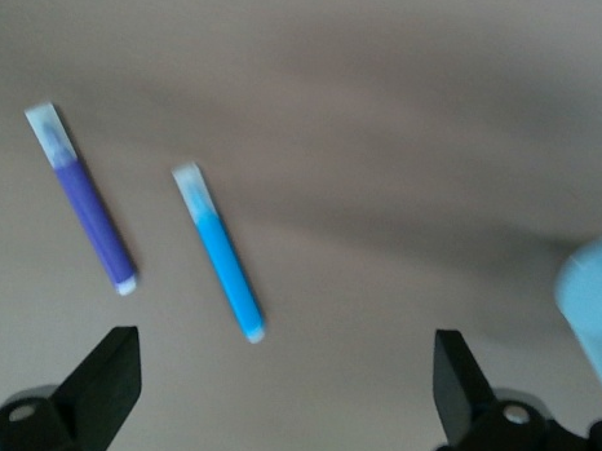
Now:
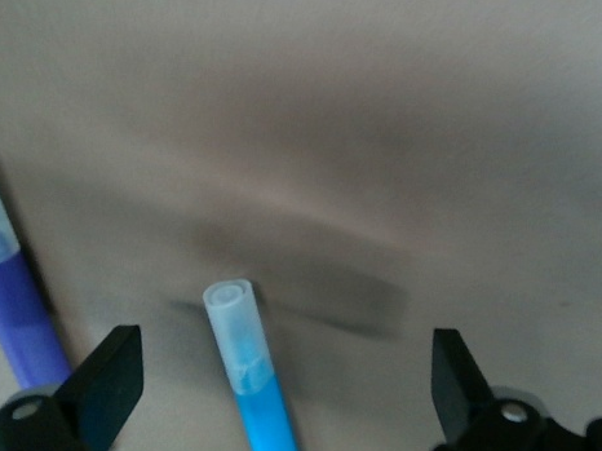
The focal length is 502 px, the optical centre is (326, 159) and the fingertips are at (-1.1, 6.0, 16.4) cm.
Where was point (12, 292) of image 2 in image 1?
[76, 180]
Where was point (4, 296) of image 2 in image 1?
[72, 182]
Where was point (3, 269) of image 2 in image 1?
[70, 168]
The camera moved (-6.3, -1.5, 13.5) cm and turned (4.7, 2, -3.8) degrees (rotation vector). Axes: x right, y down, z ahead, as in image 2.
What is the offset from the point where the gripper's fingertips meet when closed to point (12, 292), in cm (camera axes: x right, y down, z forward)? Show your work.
Match in image 1: (76, 180)
Lens distortion: small
With the camera's turn undone = (76, 180) rotated by (-4.7, -2, 3.8) degrees = (50, 205)
Parallax in y = 205 - 292 = -87 px
Pixels from centre = 205 - 159 = 46 px
Depth = (focal length * move down - pixels from centre * move ahead) / parallax = (502 * (-1.5) - 46 * 13.5) / (-87) = (-753 - 621) / (-87) = -1374 / (-87) = 15.8 cm
Right of the camera ~ -10.1 cm
Down from the camera ~ 4.2 cm
Offset = (right, down, depth) - fingertips = (-10.1, 4.2, 15.8) - (-1.1, 6.0, 16.4) = (-9.0, -1.8, -0.6) cm
Between the fingers? no
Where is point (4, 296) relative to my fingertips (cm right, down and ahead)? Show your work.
Match in image 1: (72, 182)
Lens distortion: small
With the camera's turn undone = (72, 182) rotated by (-4.7, -2, 3.8) degrees = (46, 206)
Parallax in y = 206 - 296 = -90 px
Pixels from centre = 206 - 159 = 47 px
Depth = (focal length * move down - pixels from centre * move ahead) / parallax = (502 * (-1.5) - 47 * 13.5) / (-90) = (-753 - 634.5) / (-90) = -1387.5 / (-90) = 15.4 cm
Right of the camera ~ -10.0 cm
Down from the camera ~ 4.3 cm
Offset = (right, down, depth) - fingertips = (-10.0, 4.3, 15.4) - (-1.1, 6.0, 16.4) = (-8.9, -1.7, -1.0) cm
Between the fingers? no
